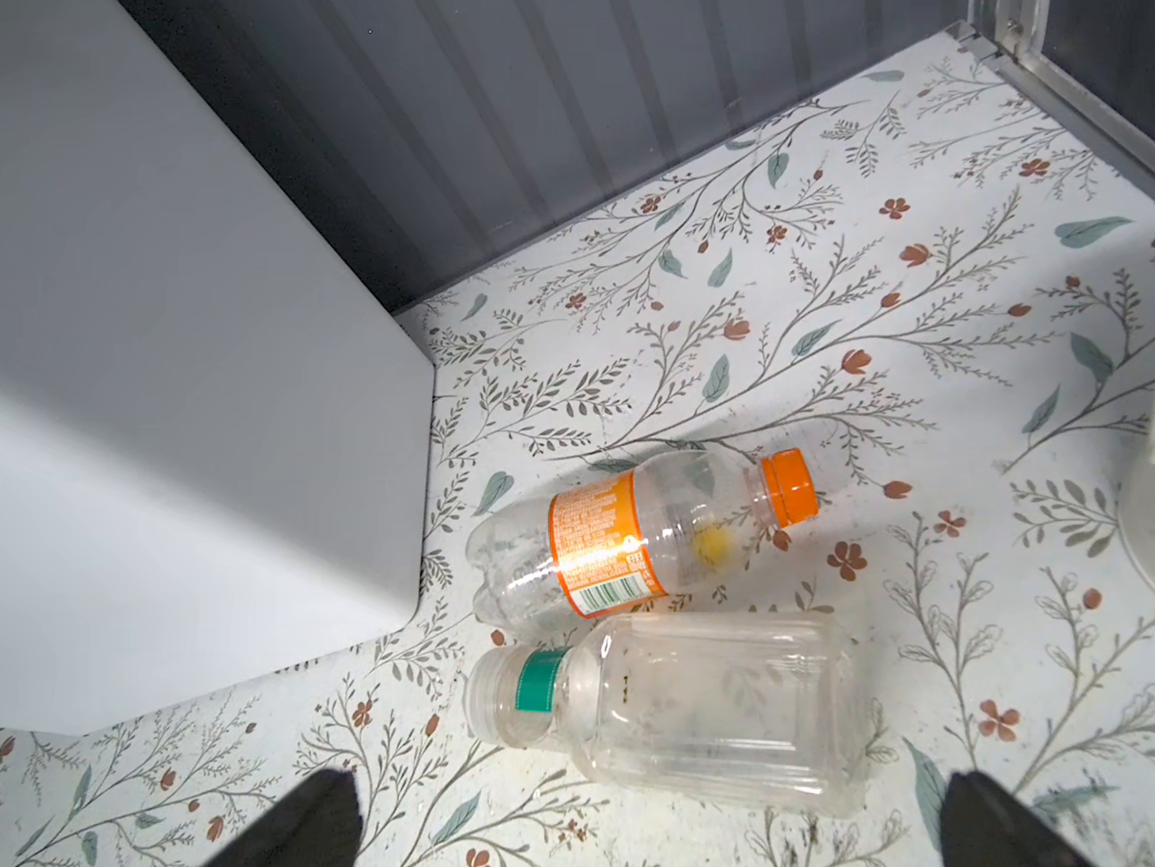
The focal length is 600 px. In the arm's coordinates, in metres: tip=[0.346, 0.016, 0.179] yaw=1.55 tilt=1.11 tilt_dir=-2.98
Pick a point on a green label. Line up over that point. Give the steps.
Green label: pixel (535, 691)
Spot straight below the gripper: (799, 863)
Offset right in the picture ≈ -0.092 m
Offset up in the picture ≈ 0.056 m
Picture right, in the arm's axes = (cos(yaw), sin(yaw)) = (cos(1.55), sin(1.55)) = (0.021, 1.000)
Picture up, in the arm's axes = (-sin(yaw), cos(yaw)) = (-1.000, 0.021)
Move = offset right × picture right + offset up × picture up = -0.092 × (0.021, 1.000) + 0.056 × (-1.000, 0.021) = (-0.058, -0.091) m
New position = tip + move = (0.346, 0.016) + (-0.058, -0.091) = (0.288, -0.075) m
Distance to move = √((-0.058)² + (-0.091)²) = 0.108 m
Already lined up (within 0.02 m)? 0.108 ≥ 0.02, so no
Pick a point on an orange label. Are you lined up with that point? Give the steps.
Orange label: pixel (606, 575)
Spot straight below the gripper: (799, 863)
Offset right in the picture ≈ -0.059 m
Offset up in the picture ≈ 0.096 m
Picture right, in the arm's axes = (cos(yaw), sin(yaw)) = (cos(1.55), sin(1.55)) = (0.021, 1.000)
Picture up, in the arm's axes = (-sin(yaw), cos(yaw)) = (-1.000, 0.021)
Move = offset right × picture right + offset up × picture up = -0.059 × (0.021, 1.000) + 0.096 × (-1.000, 0.021) = (-0.097, -0.057) m
New position = tip + move = (0.346, 0.016) + (-0.097, -0.057) = (0.249, -0.041) m
Distance to move = √((-0.097)² + (-0.057)²) = 0.113 m
Lined up (within 0.02 m)? 0.113 ≥ 0.02, so no
